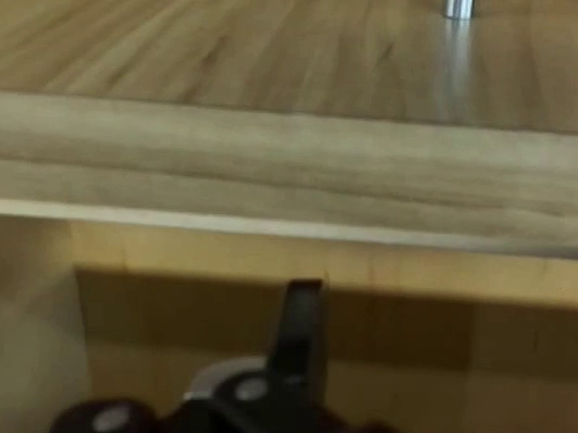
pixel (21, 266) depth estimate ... 0.255 meters.
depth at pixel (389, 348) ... 0.285 meters.
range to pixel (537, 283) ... 0.262 meters.
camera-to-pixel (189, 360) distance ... 0.301 meters.
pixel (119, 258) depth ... 0.287 meters.
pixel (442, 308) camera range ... 0.273 meters.
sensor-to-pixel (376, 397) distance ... 0.294 meters.
